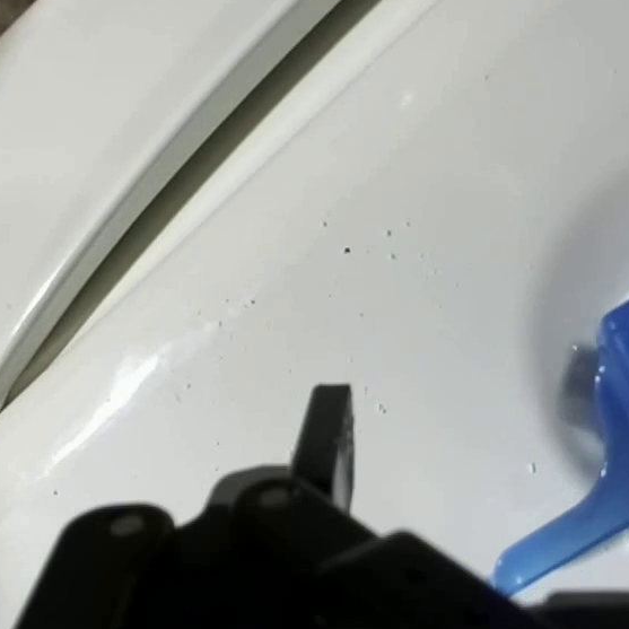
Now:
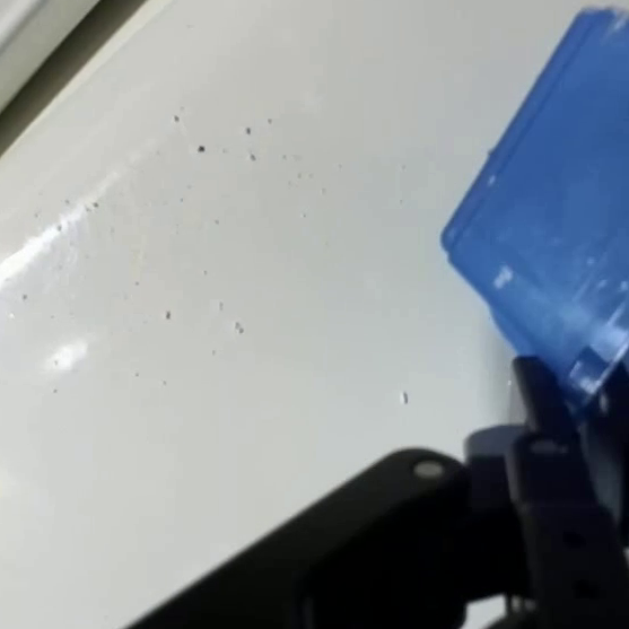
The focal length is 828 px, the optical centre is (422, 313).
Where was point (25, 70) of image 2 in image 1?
[169, 176]
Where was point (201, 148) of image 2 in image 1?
[347, 250]
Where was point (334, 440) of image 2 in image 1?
[471, 506]
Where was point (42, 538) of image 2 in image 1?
hidden
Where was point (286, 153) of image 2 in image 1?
[423, 251]
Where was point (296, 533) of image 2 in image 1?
on the gripper
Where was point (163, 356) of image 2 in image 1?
hidden
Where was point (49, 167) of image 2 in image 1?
[208, 269]
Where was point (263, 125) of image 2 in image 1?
[402, 228]
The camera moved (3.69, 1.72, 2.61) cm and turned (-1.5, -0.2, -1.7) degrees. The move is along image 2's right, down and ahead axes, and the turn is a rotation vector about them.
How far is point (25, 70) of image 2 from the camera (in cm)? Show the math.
Match in image 1: (169, 176)
Lens distortion: small
Corrected for the turn = (169, 176) rotated by (1.5, 0.2, 1.7) degrees = (175, 146)
Parallax in x = 175 - 25 = 150 px
Pixels from centre = 175 - 422 = -247 px
Depth = (focal length · move right - pixels from centre · move ahead) / parallax = (828 · 3.69 - (-247) · 2.61) / 150 = (3055.32 - (-644.67)) / 150 = 3699.99 / 150 = 24.7 cm
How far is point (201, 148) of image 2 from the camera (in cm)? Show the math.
Match in image 1: (347, 250)
Lens distortion: small
Corrected for the turn = (347, 250) rotated by (1.5, 0.2, 1.7) degrees = (352, 226)
Parallax in x = 352 - 201 = 151 px
Pixels from centre = 352 - 422 = -70 px
Depth = (focal length · move right - pixels from centre · move ahead) / parallax = (828 · 3.69 - (-70) · 2.61) / 151 = (3055.32 - (-182.7)) / 151 = 3238.02 / 151 = 21.4 cm
